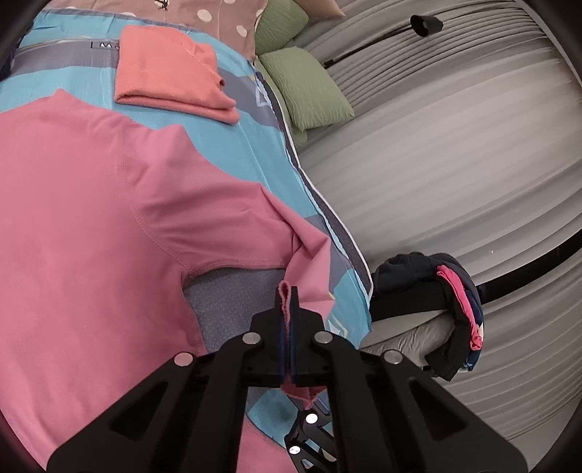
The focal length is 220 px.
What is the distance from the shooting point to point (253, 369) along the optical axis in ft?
0.22

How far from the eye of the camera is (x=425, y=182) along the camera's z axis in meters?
0.94

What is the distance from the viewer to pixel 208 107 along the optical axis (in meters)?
0.25

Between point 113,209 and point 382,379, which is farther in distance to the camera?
point 113,209

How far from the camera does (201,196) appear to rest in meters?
0.19

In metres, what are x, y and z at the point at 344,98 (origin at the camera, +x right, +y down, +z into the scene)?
(0.259, -0.637, 0.867)

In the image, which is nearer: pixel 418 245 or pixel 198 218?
pixel 198 218

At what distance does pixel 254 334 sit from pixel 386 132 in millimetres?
1168

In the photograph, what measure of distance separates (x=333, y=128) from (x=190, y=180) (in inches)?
44.01

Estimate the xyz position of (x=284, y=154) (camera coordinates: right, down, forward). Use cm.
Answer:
(-1.0, -20.7, 53.3)

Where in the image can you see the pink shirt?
(91,218)

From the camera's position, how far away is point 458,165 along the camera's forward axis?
815mm

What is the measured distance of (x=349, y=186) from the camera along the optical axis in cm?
115.3

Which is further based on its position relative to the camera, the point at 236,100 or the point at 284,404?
the point at 236,100

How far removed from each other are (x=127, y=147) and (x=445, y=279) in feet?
2.40

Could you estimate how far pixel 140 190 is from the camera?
5.74 inches

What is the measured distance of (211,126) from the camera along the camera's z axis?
0.855 feet

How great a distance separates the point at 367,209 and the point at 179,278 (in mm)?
1119

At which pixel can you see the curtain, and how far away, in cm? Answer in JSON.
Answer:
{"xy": [455, 164], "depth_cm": 82.3}
